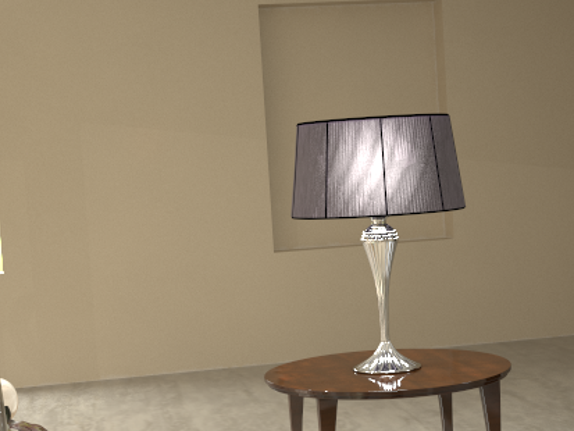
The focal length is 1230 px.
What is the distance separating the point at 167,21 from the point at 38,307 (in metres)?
1.66

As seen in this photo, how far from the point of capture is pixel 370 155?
3.13 m

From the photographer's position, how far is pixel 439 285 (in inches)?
272

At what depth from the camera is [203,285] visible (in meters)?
6.63

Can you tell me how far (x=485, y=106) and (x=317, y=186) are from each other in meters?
3.90

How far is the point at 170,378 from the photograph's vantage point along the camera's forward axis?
644cm

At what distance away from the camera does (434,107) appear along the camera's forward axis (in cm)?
701

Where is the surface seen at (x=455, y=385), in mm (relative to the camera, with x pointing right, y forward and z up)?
(421, 3067, -427)

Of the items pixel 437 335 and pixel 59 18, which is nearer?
pixel 59 18

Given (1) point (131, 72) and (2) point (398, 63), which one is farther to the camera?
(2) point (398, 63)

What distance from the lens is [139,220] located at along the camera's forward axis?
21.5ft

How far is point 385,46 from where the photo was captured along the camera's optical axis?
695 centimetres

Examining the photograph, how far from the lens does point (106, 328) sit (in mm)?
6535

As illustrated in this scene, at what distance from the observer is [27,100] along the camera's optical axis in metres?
6.42

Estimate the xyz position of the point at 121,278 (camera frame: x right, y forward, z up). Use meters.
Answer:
(-0.88, 6.54, -0.34)

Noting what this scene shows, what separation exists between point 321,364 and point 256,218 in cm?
322

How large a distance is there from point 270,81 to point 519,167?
1.49 meters

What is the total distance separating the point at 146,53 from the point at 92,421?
2.09 m

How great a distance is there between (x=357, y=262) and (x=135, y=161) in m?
1.34

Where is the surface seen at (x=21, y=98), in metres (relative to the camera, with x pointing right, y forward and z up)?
(-1.38, 6.42, 0.61)
